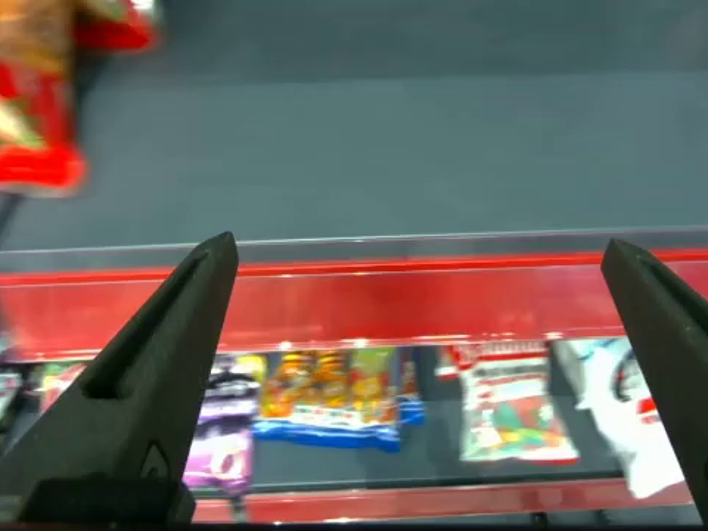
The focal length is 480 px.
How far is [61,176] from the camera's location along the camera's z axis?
20.2 centimetres

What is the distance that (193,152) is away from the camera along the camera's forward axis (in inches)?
8.29

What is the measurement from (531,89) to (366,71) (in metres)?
0.079

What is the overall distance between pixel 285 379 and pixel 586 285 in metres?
0.354

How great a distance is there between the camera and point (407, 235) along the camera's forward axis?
0.171 metres

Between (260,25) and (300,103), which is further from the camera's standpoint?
(260,25)

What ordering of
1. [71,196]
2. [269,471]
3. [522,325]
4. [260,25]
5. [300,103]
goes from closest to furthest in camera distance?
[522,325] < [71,196] < [300,103] < [260,25] < [269,471]

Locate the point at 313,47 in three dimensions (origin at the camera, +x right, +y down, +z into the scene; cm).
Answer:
(-2.1, -11.2, 25.4)

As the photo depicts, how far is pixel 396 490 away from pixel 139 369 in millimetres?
396

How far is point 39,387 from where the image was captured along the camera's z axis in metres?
0.515

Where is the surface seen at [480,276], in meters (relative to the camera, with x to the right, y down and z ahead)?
(0.044, 0.004, 0.168)

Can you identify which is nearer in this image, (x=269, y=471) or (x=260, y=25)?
(x=260, y=25)

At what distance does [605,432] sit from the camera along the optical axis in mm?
437

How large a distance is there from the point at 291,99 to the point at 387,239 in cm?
10.0

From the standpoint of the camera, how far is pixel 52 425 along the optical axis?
0.248 feet

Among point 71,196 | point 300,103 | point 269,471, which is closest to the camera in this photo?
point 71,196

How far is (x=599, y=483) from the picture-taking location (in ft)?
1.374

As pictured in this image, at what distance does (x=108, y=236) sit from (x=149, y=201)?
0.020 m

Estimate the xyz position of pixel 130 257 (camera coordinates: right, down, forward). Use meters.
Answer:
(-0.079, -0.003, 0.177)

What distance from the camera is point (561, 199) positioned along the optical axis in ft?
0.577

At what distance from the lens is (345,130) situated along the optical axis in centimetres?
21.2

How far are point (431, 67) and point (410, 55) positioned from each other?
0.015m

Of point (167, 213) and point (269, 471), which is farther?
point (269, 471)
